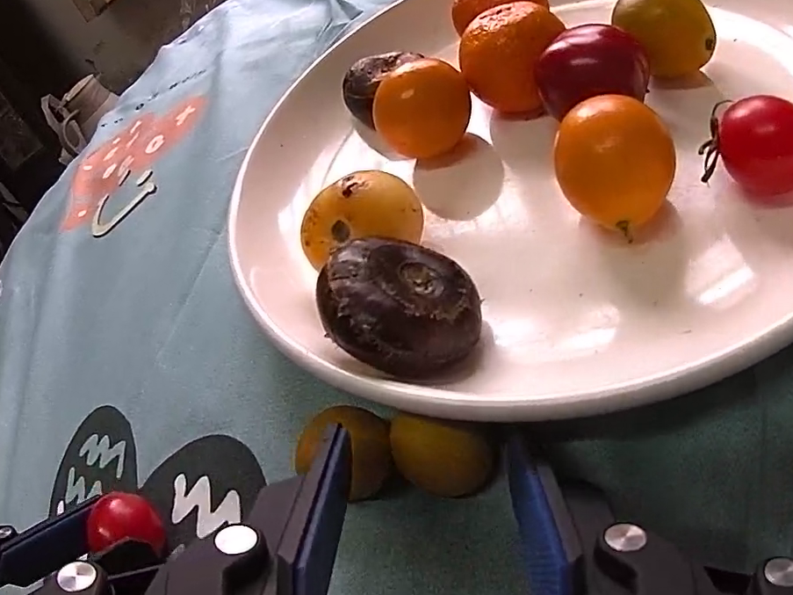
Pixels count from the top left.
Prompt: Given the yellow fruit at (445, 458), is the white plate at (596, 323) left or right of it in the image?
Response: right

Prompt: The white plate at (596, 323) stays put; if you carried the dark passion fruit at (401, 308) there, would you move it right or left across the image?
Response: right

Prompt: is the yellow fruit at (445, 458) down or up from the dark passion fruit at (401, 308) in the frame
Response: down

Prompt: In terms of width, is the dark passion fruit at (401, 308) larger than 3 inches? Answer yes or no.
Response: no

